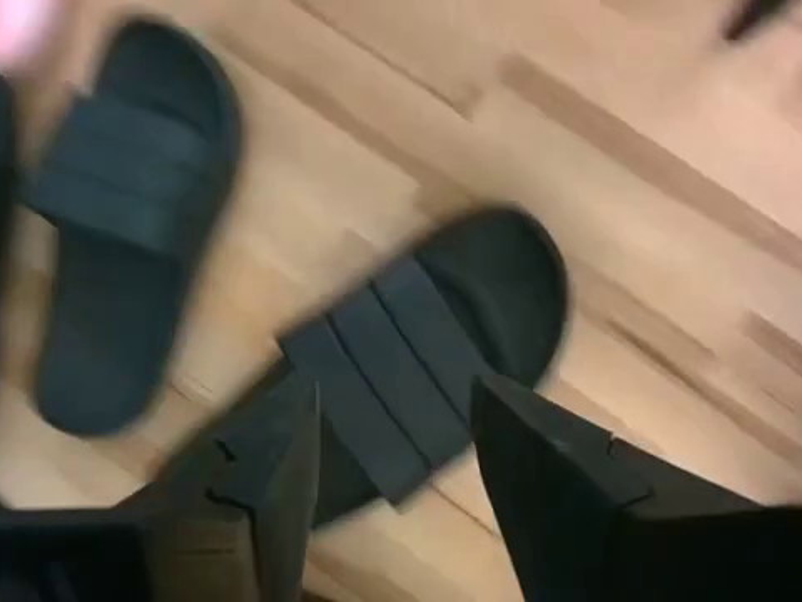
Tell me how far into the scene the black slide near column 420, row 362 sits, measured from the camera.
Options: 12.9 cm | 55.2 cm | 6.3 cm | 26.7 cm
26.7 cm
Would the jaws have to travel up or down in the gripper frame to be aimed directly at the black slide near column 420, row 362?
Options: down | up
down
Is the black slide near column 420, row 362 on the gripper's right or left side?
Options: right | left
right
